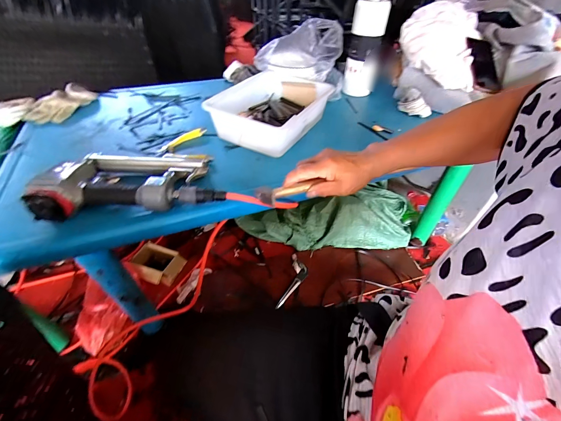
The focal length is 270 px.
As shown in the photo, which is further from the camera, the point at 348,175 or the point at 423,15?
the point at 423,15

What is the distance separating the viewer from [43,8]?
107.4 centimetres

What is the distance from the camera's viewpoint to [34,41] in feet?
3.552

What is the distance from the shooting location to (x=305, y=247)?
3.273 feet

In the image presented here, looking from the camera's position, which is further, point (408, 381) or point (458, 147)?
point (458, 147)

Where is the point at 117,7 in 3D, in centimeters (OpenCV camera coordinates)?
(-76.7, -95.4, 127.5)

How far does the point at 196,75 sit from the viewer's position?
2.233 metres

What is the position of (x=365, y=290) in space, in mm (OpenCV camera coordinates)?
(280, 262, 891)

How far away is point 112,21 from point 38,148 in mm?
1014

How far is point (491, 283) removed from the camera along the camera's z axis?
178 millimetres

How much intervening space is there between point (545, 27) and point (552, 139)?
0.616 metres

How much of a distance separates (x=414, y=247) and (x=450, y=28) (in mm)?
701

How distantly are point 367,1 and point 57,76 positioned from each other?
1265 mm

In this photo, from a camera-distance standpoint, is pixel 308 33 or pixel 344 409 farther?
pixel 308 33

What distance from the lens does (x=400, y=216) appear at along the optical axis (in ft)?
3.283

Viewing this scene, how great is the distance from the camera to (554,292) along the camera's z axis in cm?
14.8

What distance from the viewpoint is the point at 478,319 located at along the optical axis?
0.172 meters

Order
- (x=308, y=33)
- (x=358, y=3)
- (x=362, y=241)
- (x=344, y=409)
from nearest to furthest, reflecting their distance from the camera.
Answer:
(x=344, y=409) → (x=358, y=3) → (x=308, y=33) → (x=362, y=241)

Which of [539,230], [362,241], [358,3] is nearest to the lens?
[539,230]

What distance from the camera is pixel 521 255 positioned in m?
0.174

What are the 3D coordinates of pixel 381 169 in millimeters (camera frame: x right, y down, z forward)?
(139, -57, 374)

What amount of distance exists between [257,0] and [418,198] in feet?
6.109

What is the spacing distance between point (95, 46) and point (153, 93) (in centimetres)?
73.9
